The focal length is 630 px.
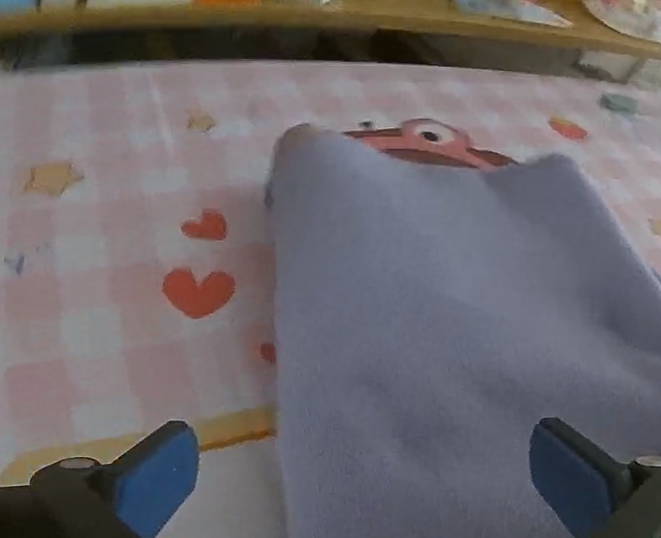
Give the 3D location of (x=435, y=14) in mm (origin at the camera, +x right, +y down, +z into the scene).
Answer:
(97, -240, 553)

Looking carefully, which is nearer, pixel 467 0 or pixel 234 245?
pixel 234 245

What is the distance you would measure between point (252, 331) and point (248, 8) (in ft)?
1.056

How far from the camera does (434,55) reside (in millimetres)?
714

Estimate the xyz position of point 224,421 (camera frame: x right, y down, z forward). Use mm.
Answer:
(-42, 59, 238)

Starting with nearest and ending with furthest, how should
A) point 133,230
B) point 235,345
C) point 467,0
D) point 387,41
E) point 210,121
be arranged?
point 235,345
point 133,230
point 210,121
point 467,0
point 387,41

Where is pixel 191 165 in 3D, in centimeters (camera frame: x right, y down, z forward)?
(-8.3, -6.1, 36.5)

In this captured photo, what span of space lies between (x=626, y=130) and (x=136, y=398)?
19.31 inches

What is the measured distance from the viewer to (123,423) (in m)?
0.229

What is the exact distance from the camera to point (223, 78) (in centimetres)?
45.7

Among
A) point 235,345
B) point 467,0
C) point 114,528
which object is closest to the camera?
point 114,528

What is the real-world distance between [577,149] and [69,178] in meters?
0.374

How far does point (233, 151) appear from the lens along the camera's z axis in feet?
1.256

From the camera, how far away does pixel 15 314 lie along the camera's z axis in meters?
0.258

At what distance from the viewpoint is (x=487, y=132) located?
1.518 ft

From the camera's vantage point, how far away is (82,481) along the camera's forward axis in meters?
0.088

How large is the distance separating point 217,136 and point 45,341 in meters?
0.191

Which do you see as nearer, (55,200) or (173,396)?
(173,396)

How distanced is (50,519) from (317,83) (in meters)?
0.438

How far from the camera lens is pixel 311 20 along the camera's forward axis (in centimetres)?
50.8

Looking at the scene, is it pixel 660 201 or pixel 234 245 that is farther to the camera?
pixel 660 201

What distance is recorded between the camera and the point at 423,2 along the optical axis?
0.570 m

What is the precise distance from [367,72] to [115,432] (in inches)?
14.86
